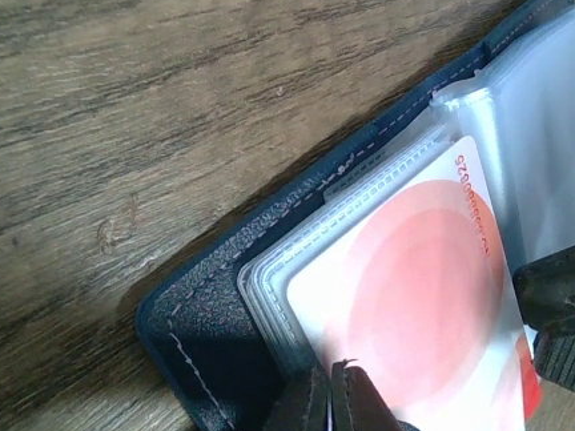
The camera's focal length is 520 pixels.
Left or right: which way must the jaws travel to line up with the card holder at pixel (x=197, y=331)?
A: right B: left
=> B
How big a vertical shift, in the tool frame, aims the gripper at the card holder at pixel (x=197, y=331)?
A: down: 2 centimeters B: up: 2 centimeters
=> B
